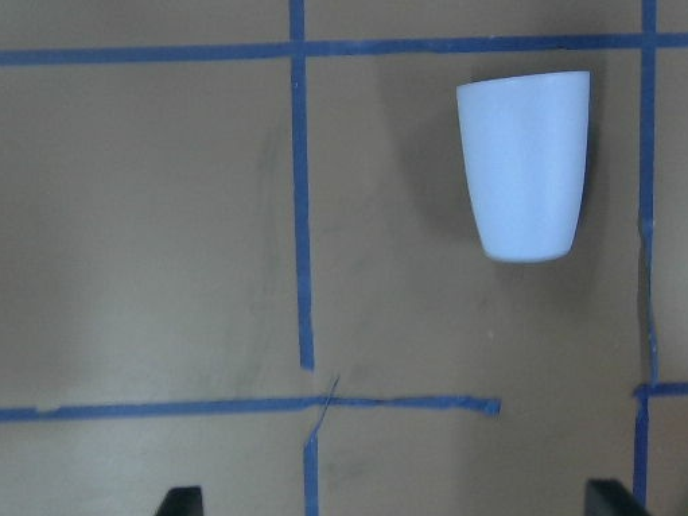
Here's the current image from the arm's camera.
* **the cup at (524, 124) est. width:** 70 mm
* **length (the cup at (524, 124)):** 109 mm
